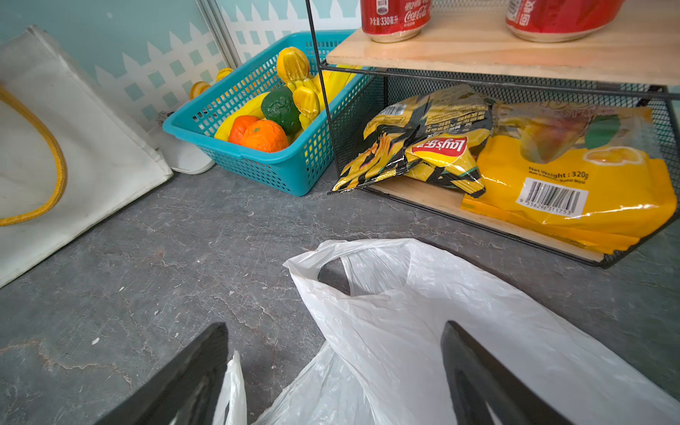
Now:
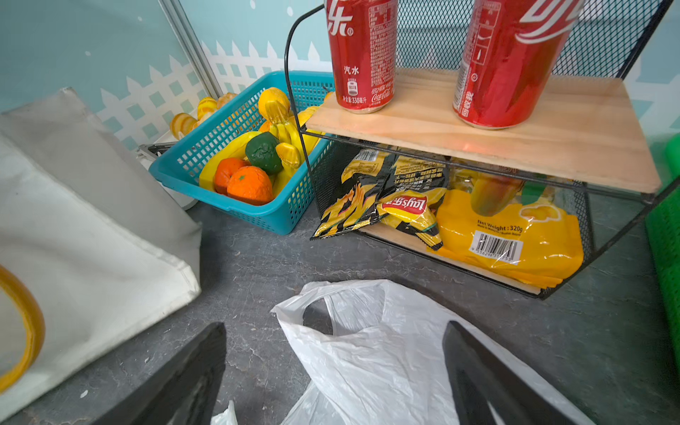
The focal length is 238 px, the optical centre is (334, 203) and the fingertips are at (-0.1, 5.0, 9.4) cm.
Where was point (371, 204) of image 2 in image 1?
[398, 149]
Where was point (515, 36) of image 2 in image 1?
out of view
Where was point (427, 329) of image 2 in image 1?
[460, 293]
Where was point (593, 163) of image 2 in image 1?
out of view
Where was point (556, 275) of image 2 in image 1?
[631, 232]
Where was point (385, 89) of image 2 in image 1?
[421, 5]
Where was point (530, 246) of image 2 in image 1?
[598, 196]
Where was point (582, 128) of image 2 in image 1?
out of view
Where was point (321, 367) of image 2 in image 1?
[337, 325]
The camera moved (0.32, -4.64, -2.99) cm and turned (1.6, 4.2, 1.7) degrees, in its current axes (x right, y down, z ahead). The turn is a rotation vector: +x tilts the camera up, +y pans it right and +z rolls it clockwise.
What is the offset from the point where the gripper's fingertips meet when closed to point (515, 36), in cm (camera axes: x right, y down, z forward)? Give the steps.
In image 1: out of view, so can't triangulate
Depth: about 17.5 cm
Right of the camera: about 13.4 cm
Down from the camera: about -11.5 cm
Offset = (right, down, depth) - fingertips = (13.4, -11.5, 17.5) - (-0.1, 5.0, 9.4) = (13.5, -16.5, 8.1) cm
Would the fingertips close on that exact spot? no
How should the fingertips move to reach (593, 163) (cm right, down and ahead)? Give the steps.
In image 1: out of view, so can't triangulate
Depth: about 17.7 cm
Right of the camera: about 19.3 cm
Down from the camera: about -2.8 cm
Offset = (right, down, depth) - fingertips = (19.3, -2.8, 17.7) - (-0.1, 5.0, 9.4) = (19.4, -7.8, 8.3) cm
Would the fingertips close on that exact spot? no
